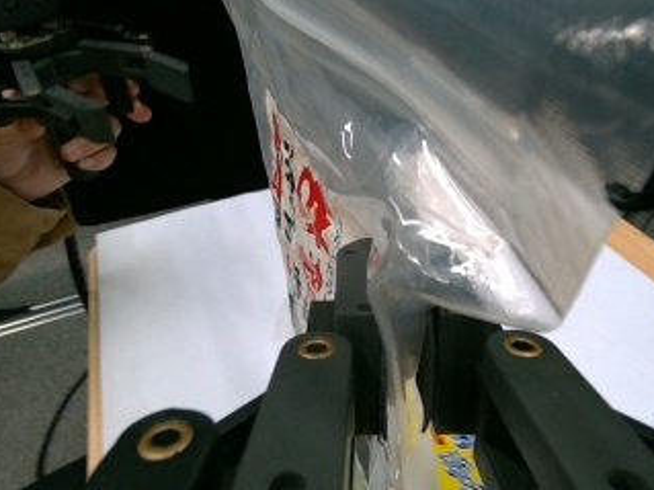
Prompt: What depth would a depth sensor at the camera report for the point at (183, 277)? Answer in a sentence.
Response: The camera sees the point at (183, 277) at a depth of 47 cm.

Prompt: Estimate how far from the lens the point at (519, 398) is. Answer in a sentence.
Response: Judging by eye, the point at (519, 398) is 6 cm from the camera.

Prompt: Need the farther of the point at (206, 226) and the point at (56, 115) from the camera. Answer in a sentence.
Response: Of the two, the point at (206, 226) and the point at (56, 115), the farther is the point at (206, 226).

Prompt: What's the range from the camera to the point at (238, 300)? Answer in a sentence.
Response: The distance between the camera and the point at (238, 300) comes out to 44 cm.

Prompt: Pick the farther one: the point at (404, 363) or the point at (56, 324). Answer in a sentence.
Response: Ranking the point at (404, 363) and the point at (56, 324) by depth, the farther comes out as the point at (56, 324).

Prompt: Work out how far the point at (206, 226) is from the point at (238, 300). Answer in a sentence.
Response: Taking depth into account, the point at (206, 226) and the point at (238, 300) are 13 cm apart.

